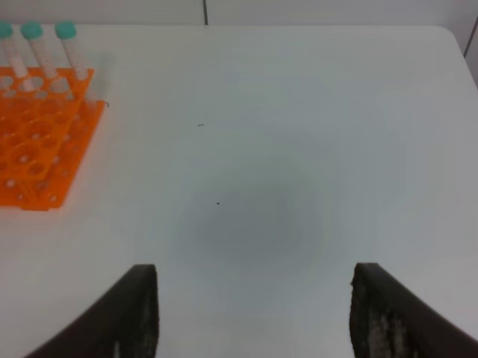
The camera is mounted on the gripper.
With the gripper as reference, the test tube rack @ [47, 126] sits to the left.
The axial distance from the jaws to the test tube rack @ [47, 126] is 35.2 cm.
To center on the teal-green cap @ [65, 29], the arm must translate left.
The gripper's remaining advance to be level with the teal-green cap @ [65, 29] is 40.4 cm.
